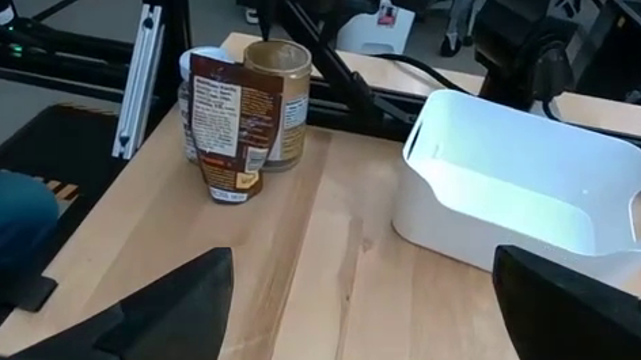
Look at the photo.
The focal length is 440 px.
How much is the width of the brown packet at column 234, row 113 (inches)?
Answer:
Best guess: 2.9 inches.
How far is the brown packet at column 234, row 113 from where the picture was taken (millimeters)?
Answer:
Close to 354 millimeters.
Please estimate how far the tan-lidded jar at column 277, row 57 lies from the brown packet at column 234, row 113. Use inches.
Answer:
Around 2.5 inches.
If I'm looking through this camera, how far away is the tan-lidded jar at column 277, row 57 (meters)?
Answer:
It's roughly 0.375 meters from the lens.
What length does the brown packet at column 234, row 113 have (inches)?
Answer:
4.7 inches.
